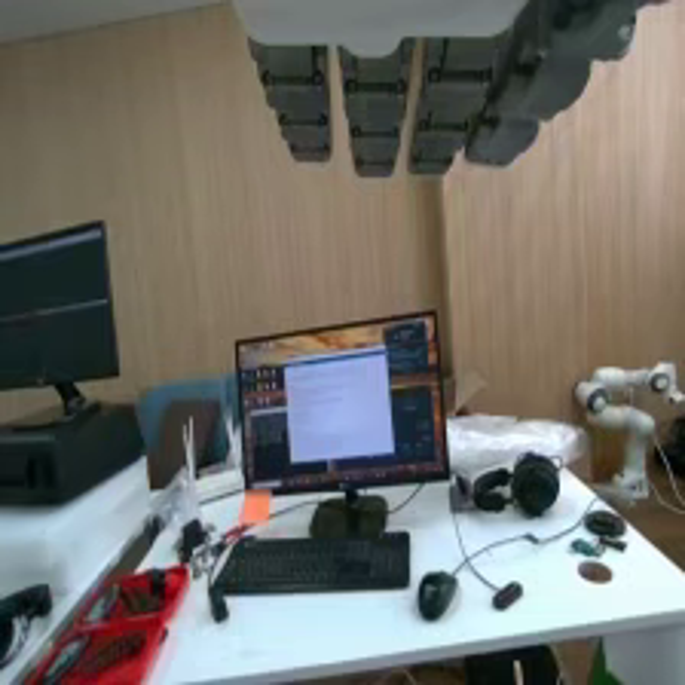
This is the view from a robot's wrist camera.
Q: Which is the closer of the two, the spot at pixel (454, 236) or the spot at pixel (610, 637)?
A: spot at pixel (610, 637)
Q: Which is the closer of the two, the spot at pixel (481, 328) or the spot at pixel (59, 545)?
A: spot at pixel (59, 545)
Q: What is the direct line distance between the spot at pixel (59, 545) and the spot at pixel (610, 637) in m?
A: 1.18
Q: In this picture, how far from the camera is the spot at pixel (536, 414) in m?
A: 2.54
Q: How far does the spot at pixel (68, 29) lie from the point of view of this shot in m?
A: 2.58
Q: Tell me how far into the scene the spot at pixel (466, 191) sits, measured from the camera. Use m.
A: 2.43
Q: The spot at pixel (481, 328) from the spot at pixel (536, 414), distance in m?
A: 0.53
